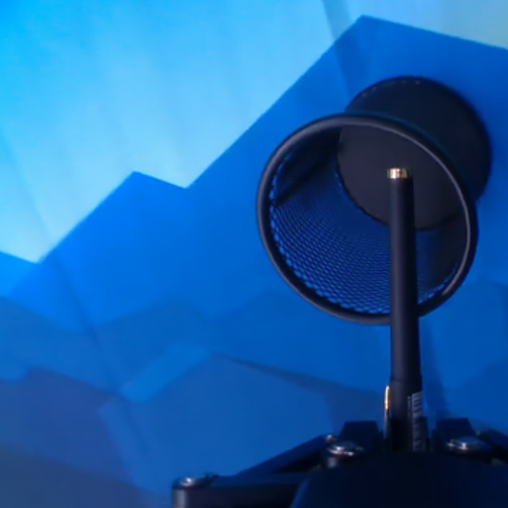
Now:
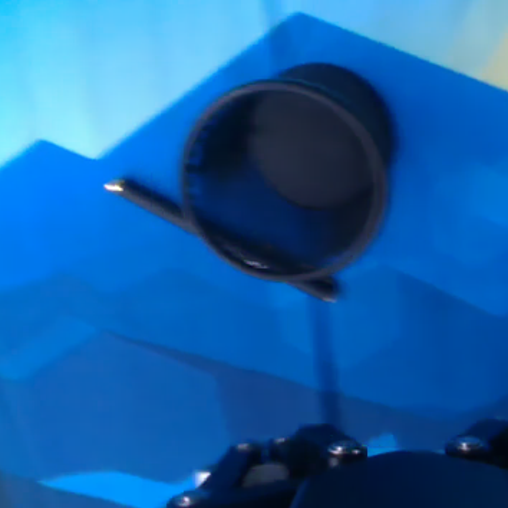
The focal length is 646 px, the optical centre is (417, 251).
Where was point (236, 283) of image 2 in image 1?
hidden
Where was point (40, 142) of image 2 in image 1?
[135, 174]
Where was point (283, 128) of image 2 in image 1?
[363, 141]
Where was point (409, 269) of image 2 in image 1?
out of view
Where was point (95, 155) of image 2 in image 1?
[186, 184]
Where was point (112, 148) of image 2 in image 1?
[200, 176]
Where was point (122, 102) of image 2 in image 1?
[205, 130]
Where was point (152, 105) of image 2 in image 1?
[234, 130]
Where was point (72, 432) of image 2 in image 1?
[195, 450]
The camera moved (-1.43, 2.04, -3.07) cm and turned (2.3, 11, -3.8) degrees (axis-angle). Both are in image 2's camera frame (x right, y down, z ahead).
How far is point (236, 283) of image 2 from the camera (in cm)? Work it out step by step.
Same point in image 1: hidden, so can't triangulate
Depth ≈ 39.9 cm
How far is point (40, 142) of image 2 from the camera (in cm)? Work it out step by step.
Same point in image 1: (135, 174)
Lens distortion: small
With the camera's turn undone = (135, 174) rotated by (-2.3, -11, 3.8) degrees = (-21, 168)
Parallax in x = -21 − 40 = -61 px
Pixels from centre = -21 − 417 = -438 px
Depth = (focal length × move right − pixels from centre × move ahead) / parallax = (646 × (-1.43) − (-438) × (-3.07)) / (-61) = (-923.78 − 1344.66) / (-61) = -2268.44 / (-61) = 37.2 cm
